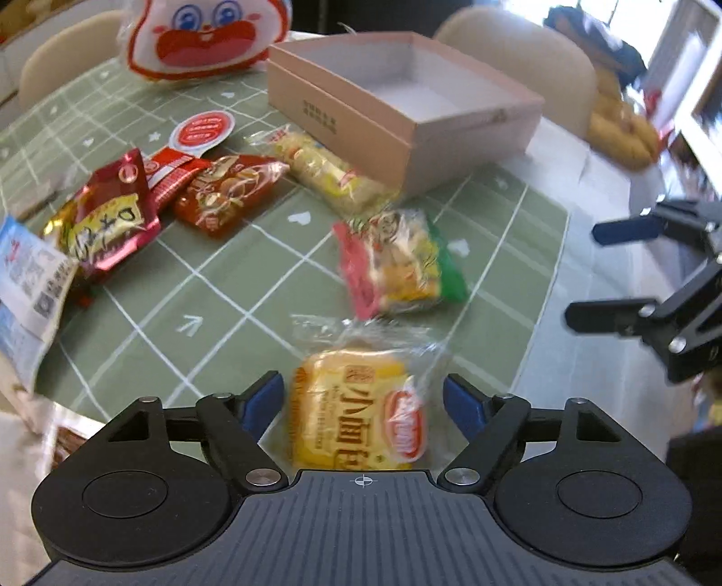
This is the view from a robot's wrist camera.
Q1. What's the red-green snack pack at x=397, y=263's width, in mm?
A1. 64 mm.

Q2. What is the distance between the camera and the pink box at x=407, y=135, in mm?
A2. 190 mm.

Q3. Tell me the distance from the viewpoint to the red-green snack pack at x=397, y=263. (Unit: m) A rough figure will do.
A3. 0.19 m.

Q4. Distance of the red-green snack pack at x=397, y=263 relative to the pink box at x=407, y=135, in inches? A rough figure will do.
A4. 3 in.

